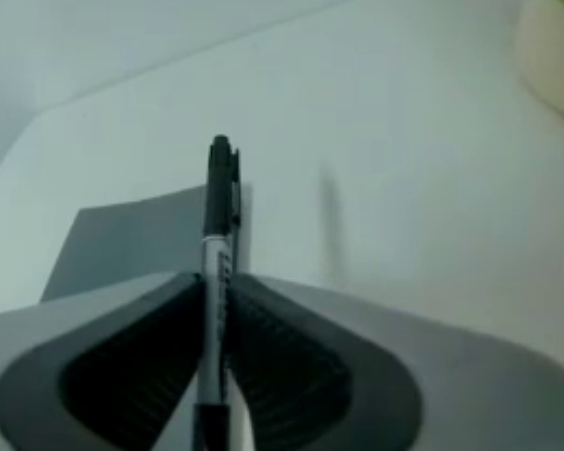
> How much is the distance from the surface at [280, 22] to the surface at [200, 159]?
26.9cm
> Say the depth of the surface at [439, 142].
23.2cm
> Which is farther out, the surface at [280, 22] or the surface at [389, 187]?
the surface at [280, 22]
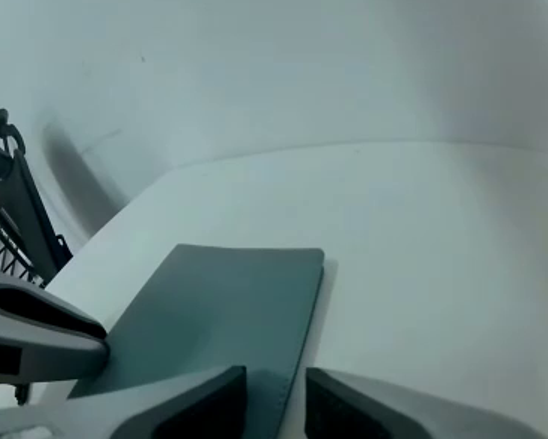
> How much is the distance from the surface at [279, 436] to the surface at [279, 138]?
43.6cm
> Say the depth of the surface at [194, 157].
51.1cm
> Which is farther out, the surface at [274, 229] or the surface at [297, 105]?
the surface at [297, 105]
